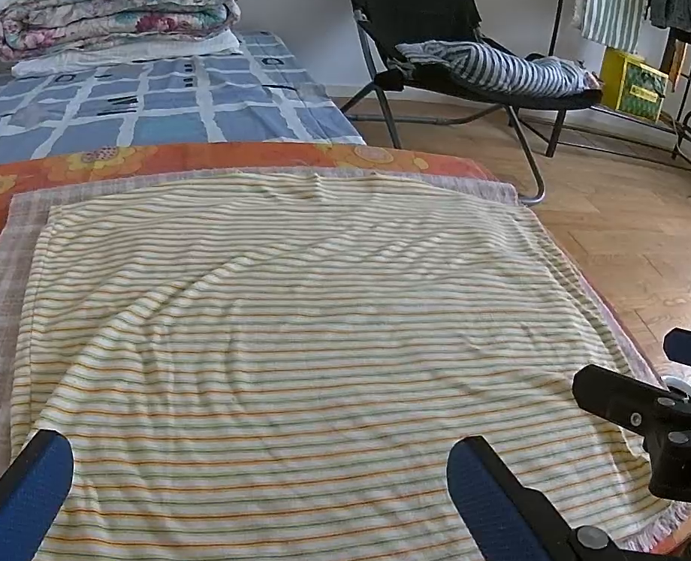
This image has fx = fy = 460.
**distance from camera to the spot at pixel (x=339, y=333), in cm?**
~36.8 centimetres

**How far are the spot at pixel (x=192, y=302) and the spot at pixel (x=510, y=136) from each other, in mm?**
~1833 millimetres

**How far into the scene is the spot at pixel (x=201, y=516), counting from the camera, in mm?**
~235 millimetres

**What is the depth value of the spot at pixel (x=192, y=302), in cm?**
~36.2 centimetres

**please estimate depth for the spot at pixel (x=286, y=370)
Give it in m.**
~0.330 metres

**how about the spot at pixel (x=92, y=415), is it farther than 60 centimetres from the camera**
No

